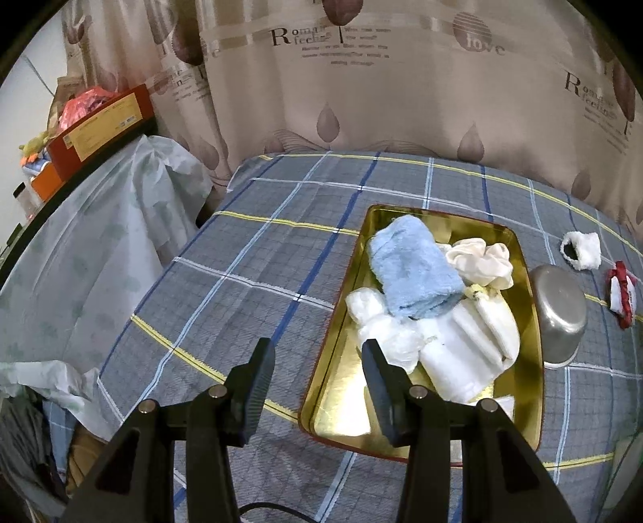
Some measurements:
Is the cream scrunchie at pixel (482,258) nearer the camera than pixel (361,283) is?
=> Yes
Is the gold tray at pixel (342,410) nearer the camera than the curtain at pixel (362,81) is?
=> Yes
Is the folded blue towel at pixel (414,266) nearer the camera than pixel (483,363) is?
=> No
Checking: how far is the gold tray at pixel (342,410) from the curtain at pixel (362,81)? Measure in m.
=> They're about 0.484 m apart.
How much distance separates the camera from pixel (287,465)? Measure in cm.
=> Looks like 15.0 cm.
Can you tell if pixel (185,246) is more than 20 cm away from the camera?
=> Yes
